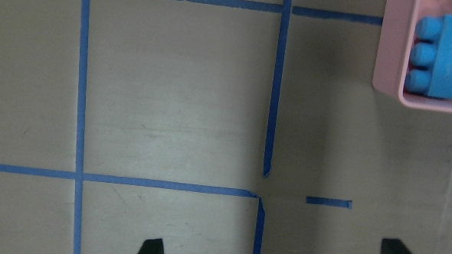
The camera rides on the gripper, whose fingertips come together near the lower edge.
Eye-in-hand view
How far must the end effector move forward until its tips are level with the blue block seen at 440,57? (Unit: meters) approximately 0.257 m
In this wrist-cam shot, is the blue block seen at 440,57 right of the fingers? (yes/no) yes
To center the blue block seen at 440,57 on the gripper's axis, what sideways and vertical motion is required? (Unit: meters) 0.205 m right and 0.097 m up
